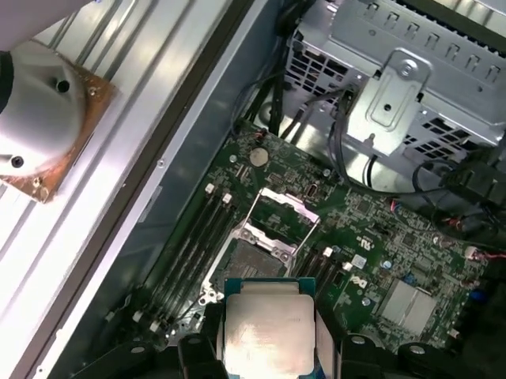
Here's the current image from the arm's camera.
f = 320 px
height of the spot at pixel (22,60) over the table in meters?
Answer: 0.082 m
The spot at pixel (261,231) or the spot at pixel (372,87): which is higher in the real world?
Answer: The spot at pixel (372,87)
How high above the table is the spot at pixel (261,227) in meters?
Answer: 0.017 m
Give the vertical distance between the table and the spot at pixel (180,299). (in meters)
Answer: 0.021 m
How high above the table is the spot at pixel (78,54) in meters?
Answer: 0.000 m
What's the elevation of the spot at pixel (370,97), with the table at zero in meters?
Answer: 0.097 m
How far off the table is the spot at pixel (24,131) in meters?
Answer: 0.068 m
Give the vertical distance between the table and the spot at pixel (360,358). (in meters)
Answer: 0.248 m
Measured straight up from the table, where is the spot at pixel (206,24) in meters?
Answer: 0.000 m
